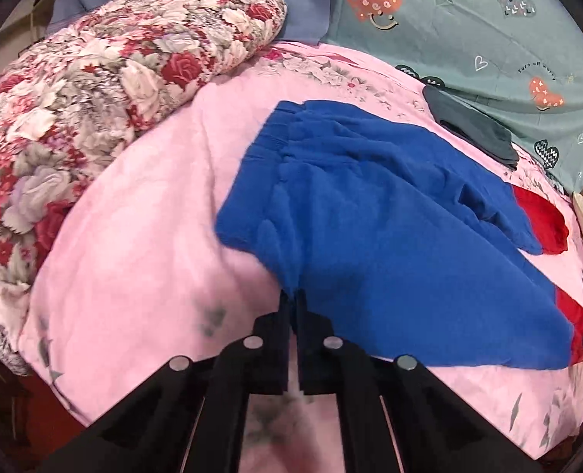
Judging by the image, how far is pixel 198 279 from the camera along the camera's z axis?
0.135 metres

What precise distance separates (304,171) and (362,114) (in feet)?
0.466

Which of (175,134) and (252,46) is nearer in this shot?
(175,134)

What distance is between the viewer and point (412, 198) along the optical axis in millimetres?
173

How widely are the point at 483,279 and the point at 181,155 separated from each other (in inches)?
11.27

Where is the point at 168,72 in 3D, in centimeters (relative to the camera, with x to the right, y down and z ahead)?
(-15.0, -20.0, 21.0)

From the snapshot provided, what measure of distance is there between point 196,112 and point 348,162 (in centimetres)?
20.0

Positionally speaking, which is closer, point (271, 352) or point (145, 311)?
point (271, 352)

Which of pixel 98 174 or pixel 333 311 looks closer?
pixel 333 311

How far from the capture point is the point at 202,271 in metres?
0.139

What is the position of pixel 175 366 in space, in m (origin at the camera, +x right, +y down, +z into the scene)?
(-0.037, 0.042, 0.062)

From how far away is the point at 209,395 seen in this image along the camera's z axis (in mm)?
52

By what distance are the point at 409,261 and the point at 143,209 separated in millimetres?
199

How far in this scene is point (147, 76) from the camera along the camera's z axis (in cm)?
18.3

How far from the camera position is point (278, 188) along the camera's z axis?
172 mm

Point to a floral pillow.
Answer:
(96,86)

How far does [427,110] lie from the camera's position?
1.272 feet

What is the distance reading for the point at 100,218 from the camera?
0.149 meters
